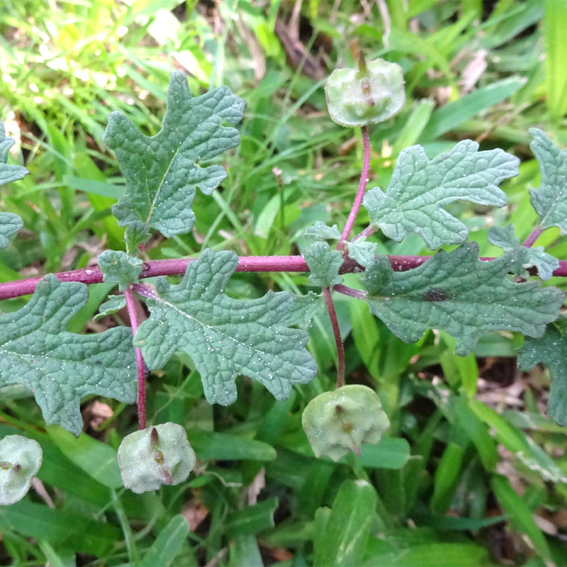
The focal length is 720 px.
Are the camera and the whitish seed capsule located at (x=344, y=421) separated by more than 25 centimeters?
No.
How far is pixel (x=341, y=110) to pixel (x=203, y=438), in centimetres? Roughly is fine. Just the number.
7
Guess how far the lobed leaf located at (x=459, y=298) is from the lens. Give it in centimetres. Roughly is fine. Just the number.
10
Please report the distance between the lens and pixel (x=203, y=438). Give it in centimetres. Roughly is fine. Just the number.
14
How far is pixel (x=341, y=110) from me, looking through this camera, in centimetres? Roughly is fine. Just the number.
11
